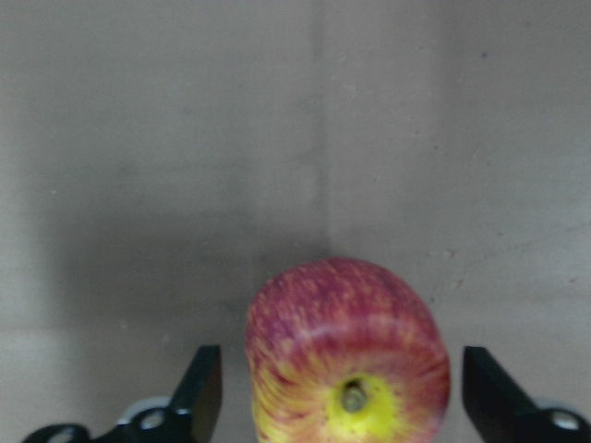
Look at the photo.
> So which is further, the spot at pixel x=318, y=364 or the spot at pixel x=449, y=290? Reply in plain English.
The spot at pixel x=449, y=290, it's more distant.
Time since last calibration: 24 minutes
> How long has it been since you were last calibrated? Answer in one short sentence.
It has been 24 minutes since my last calibration.
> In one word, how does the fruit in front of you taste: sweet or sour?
Unknown
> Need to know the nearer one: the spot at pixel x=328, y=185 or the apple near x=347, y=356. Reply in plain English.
The apple near x=347, y=356 is nearer.
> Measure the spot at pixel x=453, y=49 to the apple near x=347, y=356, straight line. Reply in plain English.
Around 12.3 cm.
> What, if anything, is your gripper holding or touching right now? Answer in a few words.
Nothing; its fingers are open.
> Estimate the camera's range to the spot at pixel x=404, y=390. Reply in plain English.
Somewhere near 12.7 cm.
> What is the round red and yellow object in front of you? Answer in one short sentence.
It is an apple.
